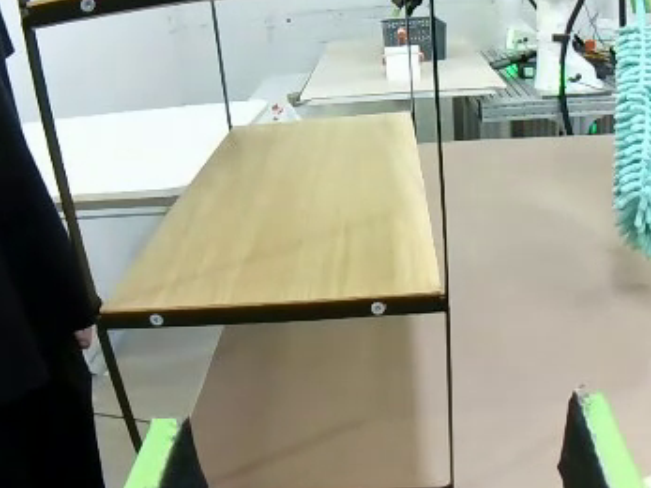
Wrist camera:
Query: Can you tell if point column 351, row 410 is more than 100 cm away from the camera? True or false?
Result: false
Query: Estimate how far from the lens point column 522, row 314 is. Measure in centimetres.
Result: The depth is 62.7 cm.
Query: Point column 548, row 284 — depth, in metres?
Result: Around 0.673 m.
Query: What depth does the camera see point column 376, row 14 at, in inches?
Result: It's 135.8 in away.
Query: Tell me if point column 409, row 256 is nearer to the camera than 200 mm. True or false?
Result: false
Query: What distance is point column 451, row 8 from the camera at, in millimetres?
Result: The depth is 3172 mm.
